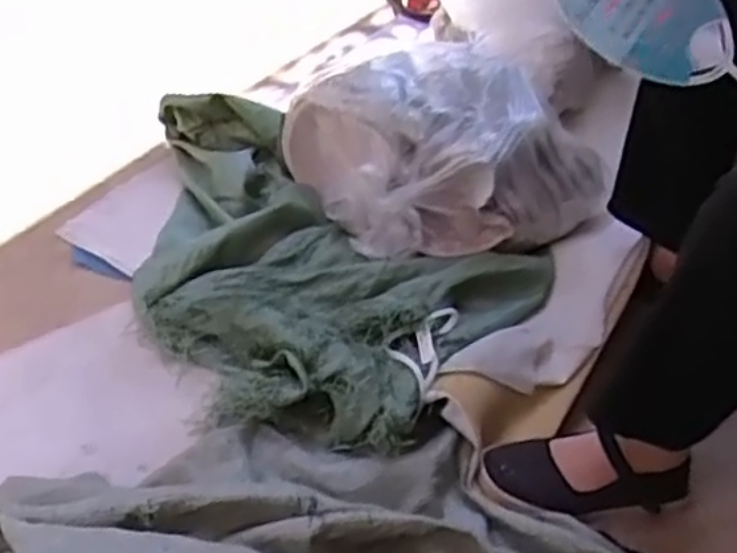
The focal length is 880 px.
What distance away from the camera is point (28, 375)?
1.02 m

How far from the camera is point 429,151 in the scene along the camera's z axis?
4.049 feet

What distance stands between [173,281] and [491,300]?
444 mm

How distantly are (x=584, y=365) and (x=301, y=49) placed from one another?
1.03m

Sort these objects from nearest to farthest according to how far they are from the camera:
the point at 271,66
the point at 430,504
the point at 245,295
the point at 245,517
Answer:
the point at 245,517
the point at 430,504
the point at 245,295
the point at 271,66

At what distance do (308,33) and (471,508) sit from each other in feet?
4.23

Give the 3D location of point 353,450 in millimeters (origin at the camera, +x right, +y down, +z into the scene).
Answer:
(-16, 186, 943)

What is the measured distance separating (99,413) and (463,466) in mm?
417

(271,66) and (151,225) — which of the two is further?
(271,66)

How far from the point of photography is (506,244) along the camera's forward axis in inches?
48.82

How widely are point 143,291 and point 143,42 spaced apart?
0.93 meters

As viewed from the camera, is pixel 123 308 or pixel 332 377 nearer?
pixel 332 377

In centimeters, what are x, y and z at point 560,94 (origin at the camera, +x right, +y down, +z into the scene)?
(36.7, -34.9, 170.9)

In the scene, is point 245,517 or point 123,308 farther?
point 123,308

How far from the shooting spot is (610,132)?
1.61m

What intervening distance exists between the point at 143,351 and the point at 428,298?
36.8cm

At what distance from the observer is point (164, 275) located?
1.11 meters

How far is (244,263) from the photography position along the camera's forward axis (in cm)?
117.0

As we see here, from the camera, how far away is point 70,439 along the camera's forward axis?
0.97 m

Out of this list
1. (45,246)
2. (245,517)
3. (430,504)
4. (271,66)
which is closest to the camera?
(245,517)

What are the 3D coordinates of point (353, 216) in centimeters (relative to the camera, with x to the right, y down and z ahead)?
(-2.1, -8.7, 127.1)

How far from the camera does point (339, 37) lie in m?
1.92

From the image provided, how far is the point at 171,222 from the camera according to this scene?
1.28m
